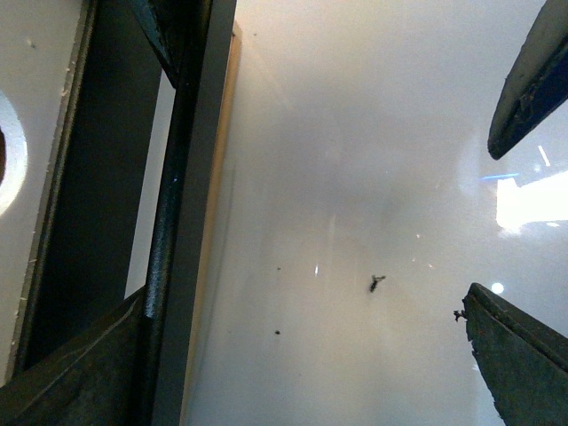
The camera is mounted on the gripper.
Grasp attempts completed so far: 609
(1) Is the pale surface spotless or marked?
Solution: Marked with small specks
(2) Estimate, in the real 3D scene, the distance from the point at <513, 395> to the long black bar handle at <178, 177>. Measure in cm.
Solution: approx. 9.5 centimeters
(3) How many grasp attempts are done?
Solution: 609 grasp attempts have been completed.
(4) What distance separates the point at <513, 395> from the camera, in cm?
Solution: approx. 8.2 centimeters
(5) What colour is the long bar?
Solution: Black or dark grey
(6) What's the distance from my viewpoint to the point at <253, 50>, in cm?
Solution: approx. 29.6 centimeters
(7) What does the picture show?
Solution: A close view of a shiny pale surface with a long dark bar beside it and dark gripper parts at the edges.
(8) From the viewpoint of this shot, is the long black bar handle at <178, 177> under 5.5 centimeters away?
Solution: no
